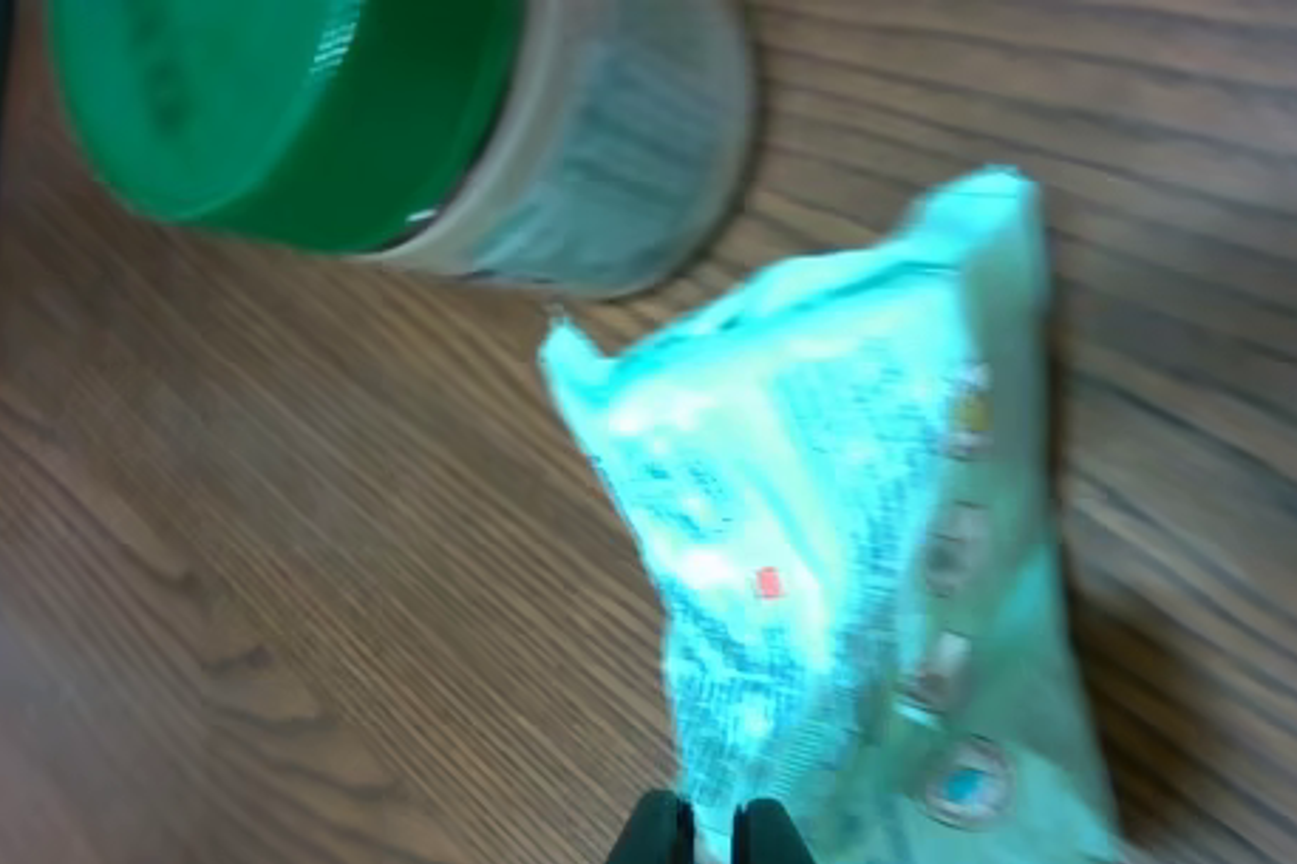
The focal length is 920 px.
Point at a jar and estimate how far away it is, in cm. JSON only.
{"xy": [471, 140], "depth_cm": 11.4}
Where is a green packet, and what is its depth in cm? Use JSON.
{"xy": [811, 434], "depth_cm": 12.5}
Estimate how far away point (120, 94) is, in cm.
11.8
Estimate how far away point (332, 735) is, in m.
0.24
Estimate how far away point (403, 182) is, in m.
0.11
